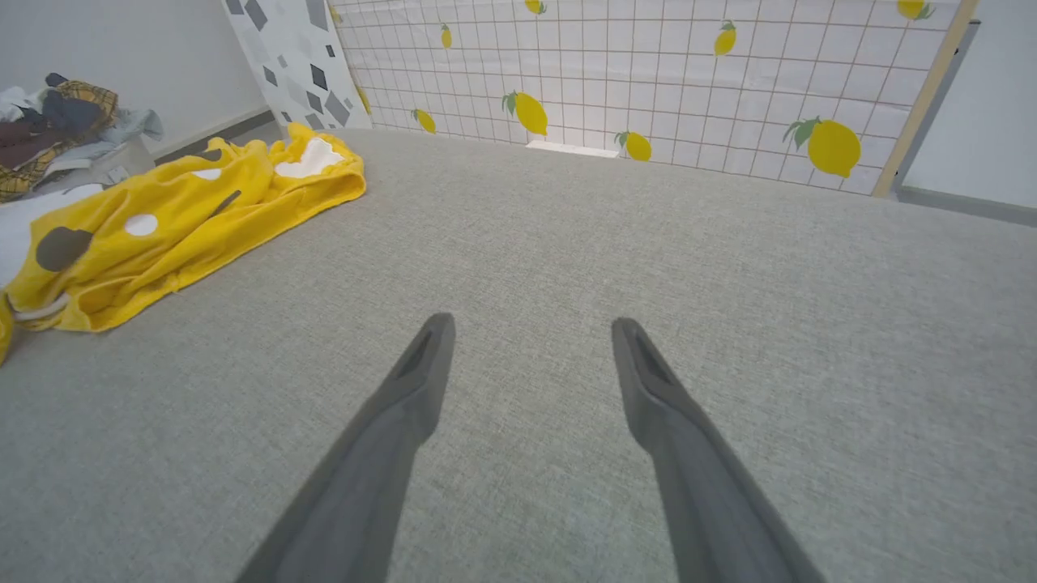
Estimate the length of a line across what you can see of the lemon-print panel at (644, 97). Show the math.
True size ≈ 117.3 cm
Edge pixels: (369, 97), (915, 97)
Size in pixels = 915 - 369 = 546 px
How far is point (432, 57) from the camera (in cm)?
93.5
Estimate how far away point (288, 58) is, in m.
1.19
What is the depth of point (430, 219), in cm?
28.0
